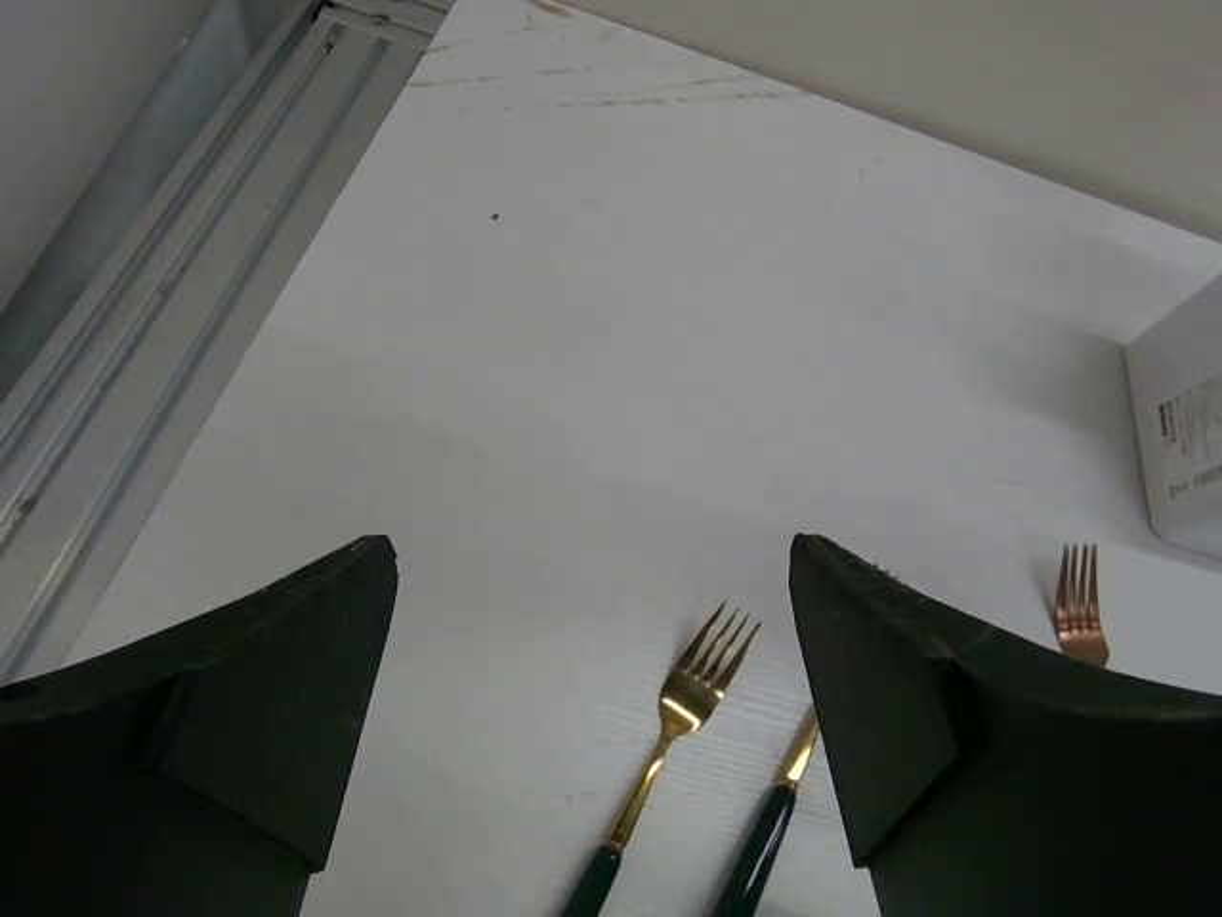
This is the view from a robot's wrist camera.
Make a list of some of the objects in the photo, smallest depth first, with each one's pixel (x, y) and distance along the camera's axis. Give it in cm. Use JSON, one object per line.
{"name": "gold fork", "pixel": [699, 679], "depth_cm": 32.3}
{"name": "gold fork", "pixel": [1081, 637], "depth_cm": 37.2}
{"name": "white box", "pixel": [1175, 369], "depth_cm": 42.6}

